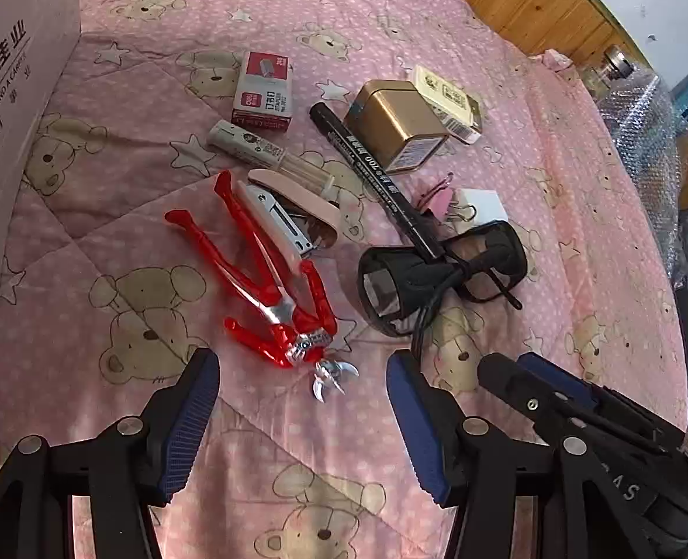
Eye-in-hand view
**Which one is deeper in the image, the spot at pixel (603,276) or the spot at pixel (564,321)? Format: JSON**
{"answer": "spot at pixel (603,276)"}

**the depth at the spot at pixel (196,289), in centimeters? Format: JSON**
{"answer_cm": 16.2}

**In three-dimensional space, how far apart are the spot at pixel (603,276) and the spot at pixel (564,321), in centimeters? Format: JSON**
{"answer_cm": 14.4}

